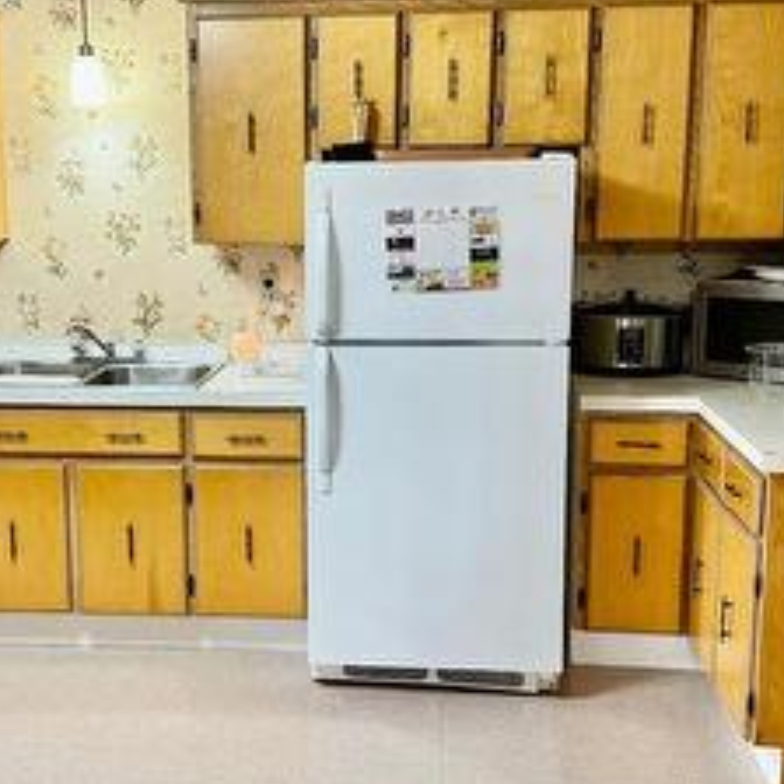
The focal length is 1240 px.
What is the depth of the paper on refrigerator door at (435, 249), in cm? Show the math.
Endpoints: (383, 249), (501, 249)
Actual size ≈ 32.8 cm
Size in pixels = 501 − 383 = 118 px
Depth = focal length × actual size ÷ size in pixels = 1240 × 32.8 ÷ 118 = 344.7 cm
